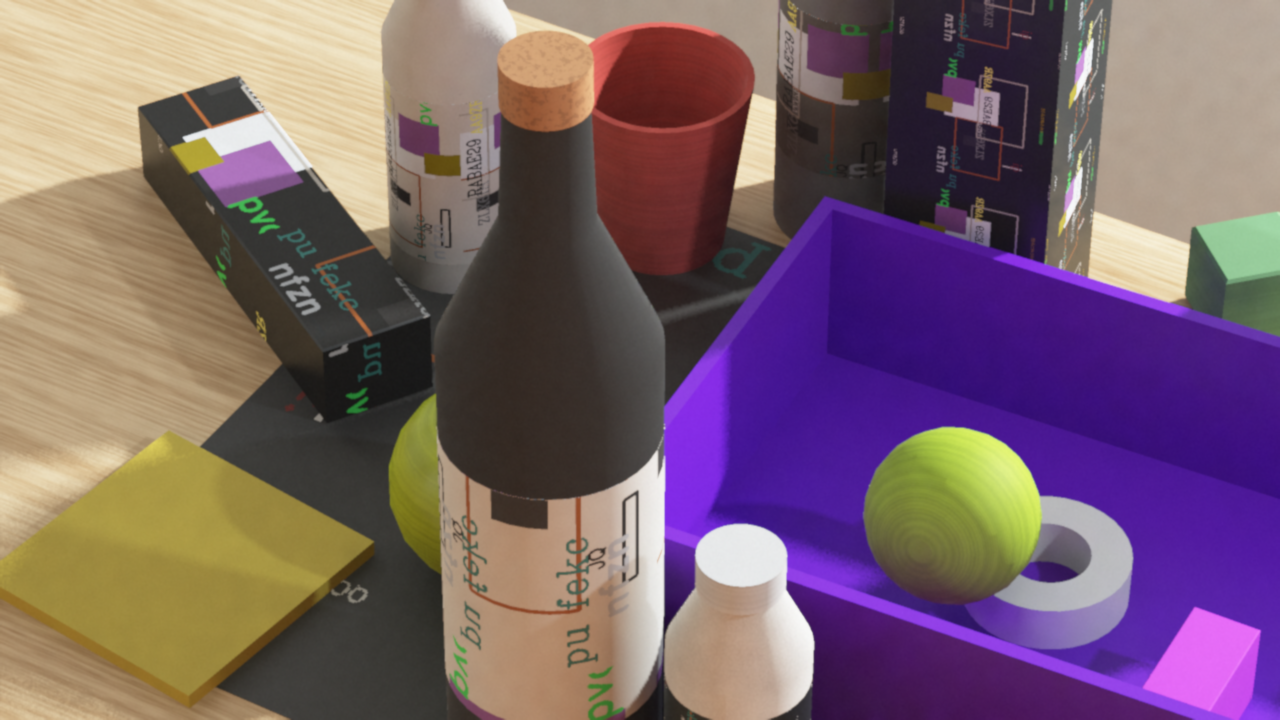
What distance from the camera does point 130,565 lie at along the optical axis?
1.632 metres

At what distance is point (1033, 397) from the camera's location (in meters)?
1.694

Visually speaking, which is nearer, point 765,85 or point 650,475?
point 650,475

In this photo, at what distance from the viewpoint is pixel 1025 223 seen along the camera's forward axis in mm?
1669

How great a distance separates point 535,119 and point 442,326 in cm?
10.2

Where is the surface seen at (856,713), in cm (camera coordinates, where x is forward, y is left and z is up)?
(155.1, -7.6, -12.4)

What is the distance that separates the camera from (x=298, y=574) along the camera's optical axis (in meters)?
1.629

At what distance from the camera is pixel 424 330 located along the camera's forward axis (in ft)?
5.571

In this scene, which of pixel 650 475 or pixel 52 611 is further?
pixel 52 611

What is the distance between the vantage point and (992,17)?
161.5 cm

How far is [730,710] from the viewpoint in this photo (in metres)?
1.466

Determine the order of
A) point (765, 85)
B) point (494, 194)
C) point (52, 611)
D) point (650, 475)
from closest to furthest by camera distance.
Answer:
point (650, 475) < point (52, 611) < point (494, 194) < point (765, 85)

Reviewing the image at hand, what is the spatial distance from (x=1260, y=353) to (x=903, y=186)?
0.152 metres

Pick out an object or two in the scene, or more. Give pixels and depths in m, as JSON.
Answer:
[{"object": "tile", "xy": [180, 567], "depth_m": 1.631}, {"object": "cup", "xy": [668, 141], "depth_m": 1.716}]

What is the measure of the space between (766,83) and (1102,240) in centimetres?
55.3

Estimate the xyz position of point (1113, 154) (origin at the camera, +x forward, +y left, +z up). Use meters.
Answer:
(2.226, -0.238, 0.104)

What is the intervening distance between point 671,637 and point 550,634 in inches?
1.65

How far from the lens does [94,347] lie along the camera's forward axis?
173.7 centimetres
